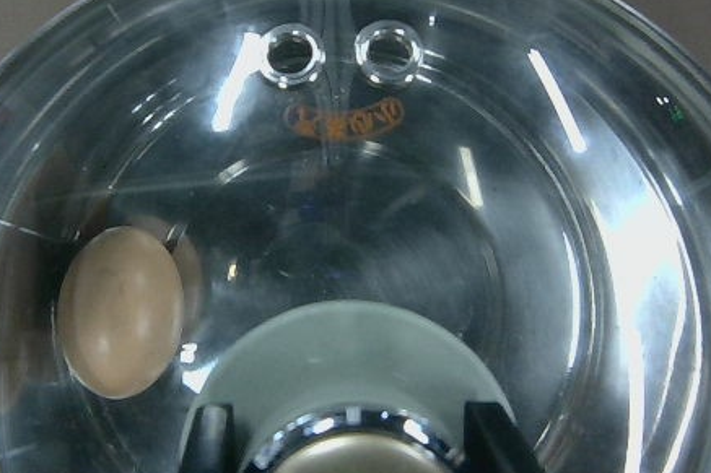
[request] is the brown egg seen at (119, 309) left or right of the lid in this picture?
[reply] left
[request] Does the brown egg need to move down or up in the image so that it reaches the lid?
[reply] up
[request] In this gripper camera view, is the brown egg narrow enough to fit between fingers that open to 90 millimetres? Write 1 for yes and 0 for no.
[reply] 1
